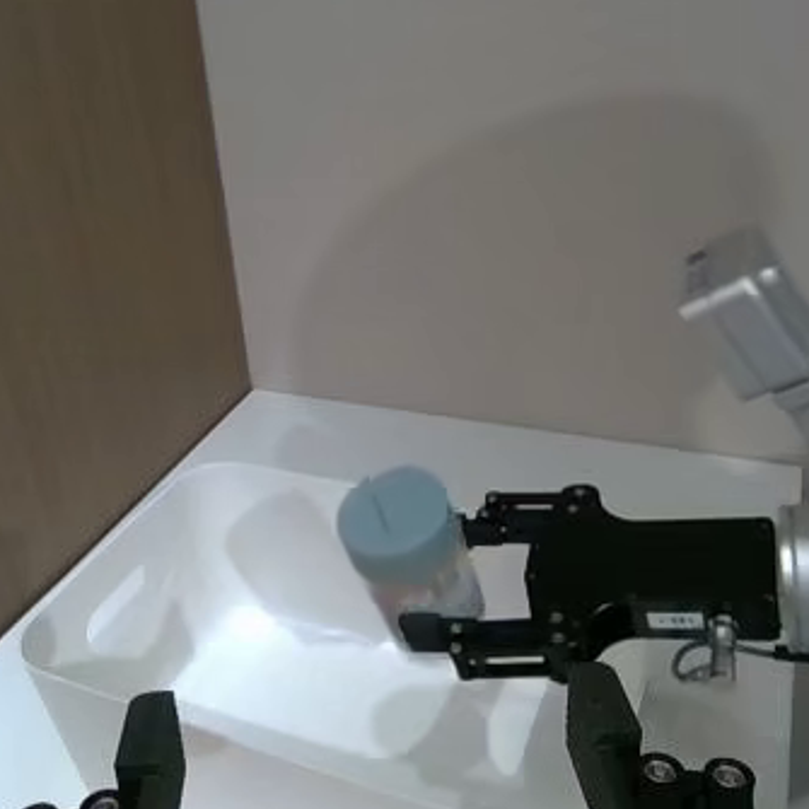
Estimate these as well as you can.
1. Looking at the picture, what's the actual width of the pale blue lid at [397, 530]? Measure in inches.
1.8 in
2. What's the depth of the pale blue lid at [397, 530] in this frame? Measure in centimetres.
39.1 cm
